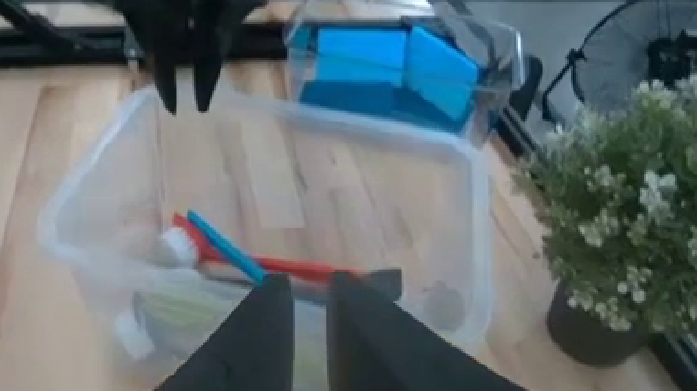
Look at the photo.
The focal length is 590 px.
Looking at this photo, is the point at <238, 61> or the point at <364, 265> farther from where the picture was taken?

the point at <238, 61>

What's the range from the camera to the point at <593, 66>?

approx. 2.158 meters

If I drew a straight line from the point at <32, 39> to the point at <132, 88>, how long would it be?

approx. 0.166 meters

the depth at the point at <108, 212>?

approx. 0.397 meters

I'm trying to figure out if the point at <659, 349> or the point at <32, 39> is closer to the camera. Which?

the point at <659, 349>

The point at <364, 265> from the point at <238, 61>, distance?

approx. 0.367 meters

What is the distance between the camera and the point at <132, 88>?

approx. 0.682 meters

distance from the point at <659, 349> to the point at <593, 66>?

approx. 1.840 meters

